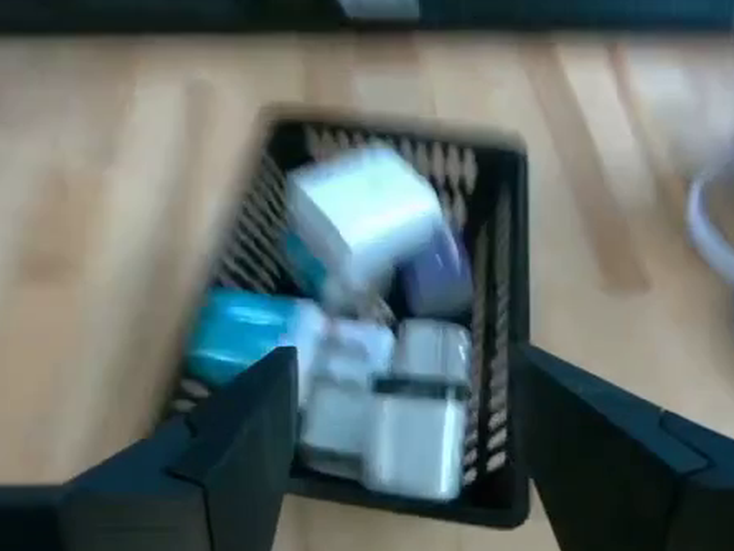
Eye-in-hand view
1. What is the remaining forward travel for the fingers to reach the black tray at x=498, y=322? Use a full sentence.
The axial distance from the jaws to the black tray at x=498, y=322 is 7.6 centimetres.
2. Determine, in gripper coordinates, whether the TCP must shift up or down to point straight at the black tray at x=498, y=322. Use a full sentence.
In the end effector's frame, pointing straight at the black tray at x=498, y=322 requires the gripper to move down.
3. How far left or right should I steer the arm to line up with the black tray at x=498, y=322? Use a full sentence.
Relative to the jaws, the side-to-side position of the black tray at x=498, y=322 is 3.7 centimetres to the right.
